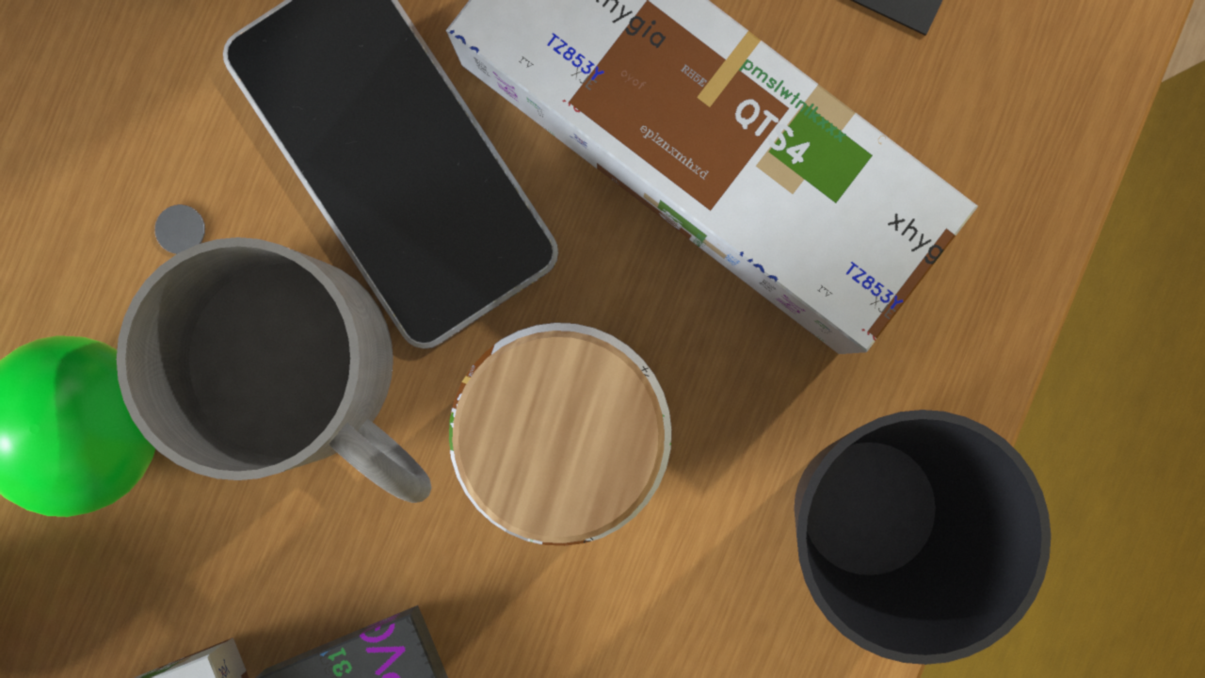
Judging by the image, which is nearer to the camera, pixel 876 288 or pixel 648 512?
pixel 876 288

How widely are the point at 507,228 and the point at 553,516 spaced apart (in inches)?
6.69

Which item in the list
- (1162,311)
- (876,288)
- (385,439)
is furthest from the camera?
(1162,311)

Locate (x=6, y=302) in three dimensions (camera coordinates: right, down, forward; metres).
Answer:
(-0.233, -0.014, 0.634)

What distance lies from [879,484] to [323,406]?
0.714ft

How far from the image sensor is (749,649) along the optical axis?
631 mm

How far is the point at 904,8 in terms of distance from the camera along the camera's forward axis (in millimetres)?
633

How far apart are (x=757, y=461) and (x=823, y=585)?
91 mm

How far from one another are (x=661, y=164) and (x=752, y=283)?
7.6 centimetres

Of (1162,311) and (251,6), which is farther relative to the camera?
(1162,311)

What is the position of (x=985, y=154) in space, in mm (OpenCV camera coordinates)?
(150, -72, 635)

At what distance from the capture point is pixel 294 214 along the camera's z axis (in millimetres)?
634

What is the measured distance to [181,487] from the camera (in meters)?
0.632

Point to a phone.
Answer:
(393, 160)

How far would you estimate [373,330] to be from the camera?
23.17 inches

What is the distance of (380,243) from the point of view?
2.053ft

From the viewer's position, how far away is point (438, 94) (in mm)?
627

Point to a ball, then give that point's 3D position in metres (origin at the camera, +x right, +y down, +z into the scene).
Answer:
(67,428), at (-0.187, 0.031, 0.568)

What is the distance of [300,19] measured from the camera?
62.8cm
